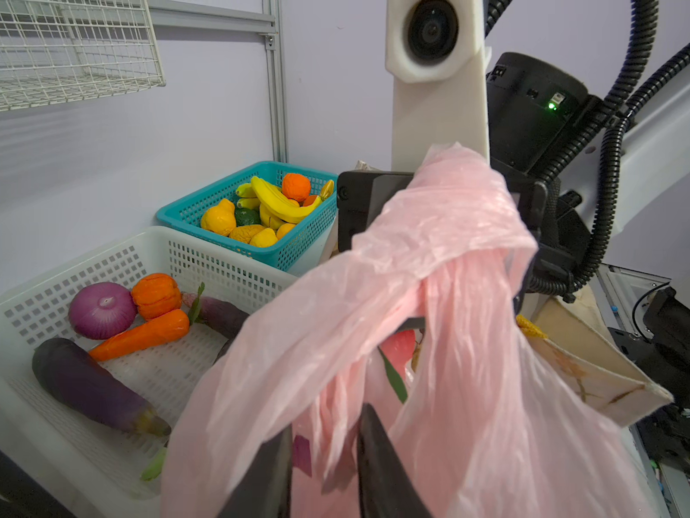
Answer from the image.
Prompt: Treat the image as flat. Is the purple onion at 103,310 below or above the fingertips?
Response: above

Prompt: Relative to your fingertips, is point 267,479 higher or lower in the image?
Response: lower

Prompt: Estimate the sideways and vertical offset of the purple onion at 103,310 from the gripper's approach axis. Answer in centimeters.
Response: 29.2 to the left and 14.5 down

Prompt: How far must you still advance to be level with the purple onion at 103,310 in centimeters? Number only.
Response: 25.6

